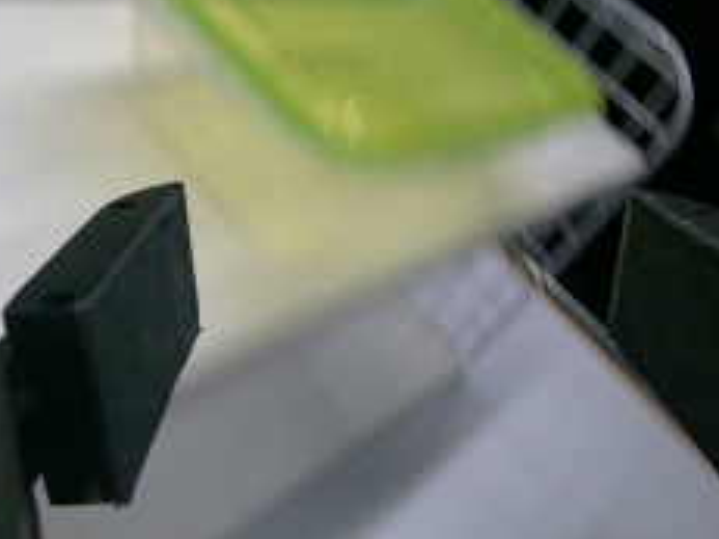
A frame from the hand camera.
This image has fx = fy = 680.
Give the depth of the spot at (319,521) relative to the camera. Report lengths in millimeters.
360 mm
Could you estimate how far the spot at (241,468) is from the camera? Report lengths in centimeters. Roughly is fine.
35 cm
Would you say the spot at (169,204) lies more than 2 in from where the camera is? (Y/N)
Y
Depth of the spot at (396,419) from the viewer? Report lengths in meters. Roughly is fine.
0.43 m
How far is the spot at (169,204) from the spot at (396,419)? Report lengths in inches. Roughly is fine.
14 in
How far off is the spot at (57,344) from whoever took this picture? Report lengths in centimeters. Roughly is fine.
7 cm
